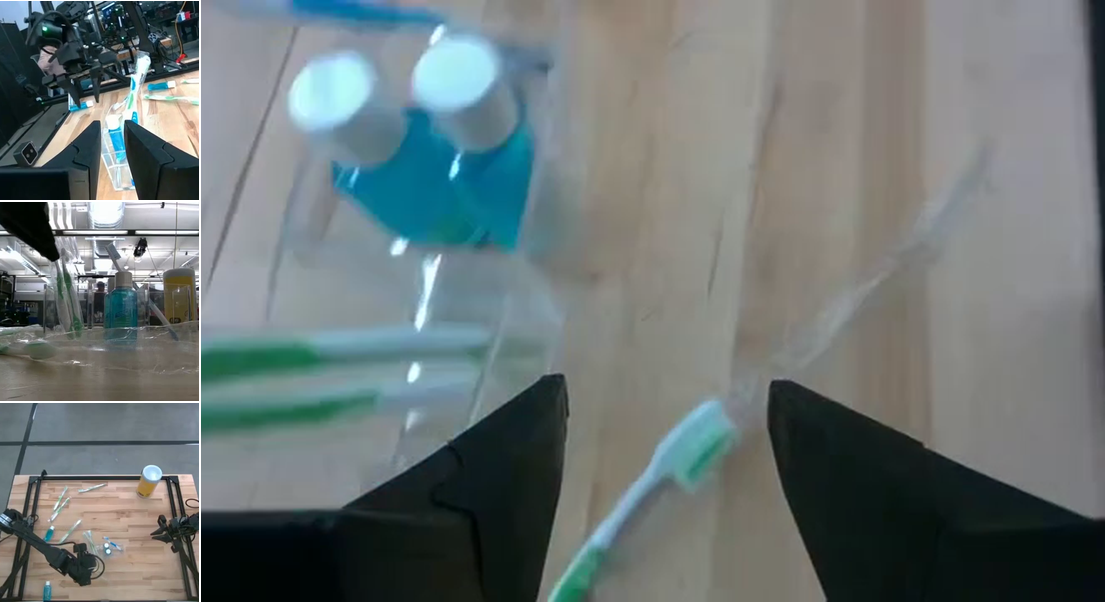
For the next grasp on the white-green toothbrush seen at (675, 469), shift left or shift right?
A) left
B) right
B) right
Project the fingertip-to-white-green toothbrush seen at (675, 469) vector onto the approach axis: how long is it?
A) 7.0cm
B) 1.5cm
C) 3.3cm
A) 7.0cm
